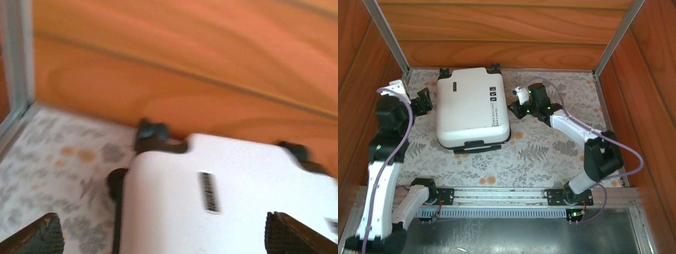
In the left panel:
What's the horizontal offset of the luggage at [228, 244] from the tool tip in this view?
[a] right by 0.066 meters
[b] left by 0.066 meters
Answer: a
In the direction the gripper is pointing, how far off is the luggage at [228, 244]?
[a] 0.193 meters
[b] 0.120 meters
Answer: b
